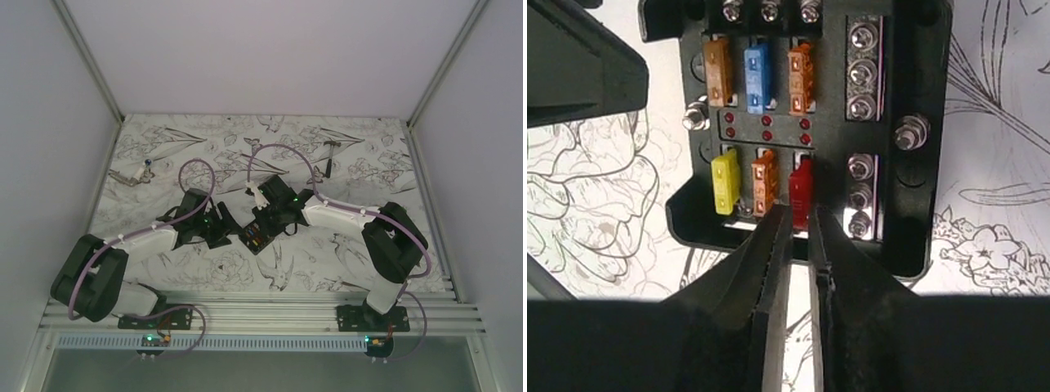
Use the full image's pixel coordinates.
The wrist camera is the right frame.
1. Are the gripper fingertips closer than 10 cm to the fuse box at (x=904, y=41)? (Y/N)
Y.
